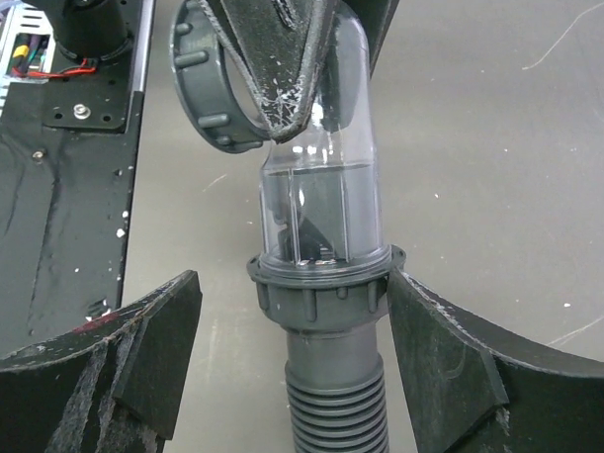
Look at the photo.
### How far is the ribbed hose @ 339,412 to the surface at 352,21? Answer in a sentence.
A straight line from the ribbed hose @ 339,412 to the surface at 352,21 would be 0.155 metres long.

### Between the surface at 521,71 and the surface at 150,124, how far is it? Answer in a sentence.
As the crow flies, the surface at 150,124 to the surface at 521,71 is 0.429 metres.

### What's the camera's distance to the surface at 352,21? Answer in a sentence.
The surface at 352,21 appears at a camera distance of 0.153 metres.

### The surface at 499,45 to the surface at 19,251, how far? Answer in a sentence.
The segment joining the surface at 499,45 and the surface at 19,251 has a length of 0.552 metres.

